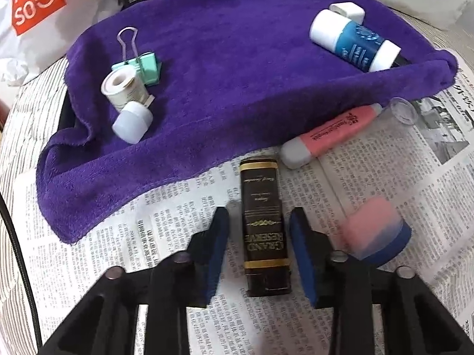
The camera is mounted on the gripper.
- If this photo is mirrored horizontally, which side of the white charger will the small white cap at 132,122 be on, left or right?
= right
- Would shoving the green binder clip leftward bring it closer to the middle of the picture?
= no
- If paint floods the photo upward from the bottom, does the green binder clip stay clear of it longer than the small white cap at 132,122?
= yes
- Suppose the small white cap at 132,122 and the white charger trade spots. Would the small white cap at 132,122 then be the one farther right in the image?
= yes
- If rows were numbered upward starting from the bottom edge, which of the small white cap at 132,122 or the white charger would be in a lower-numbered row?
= the small white cap
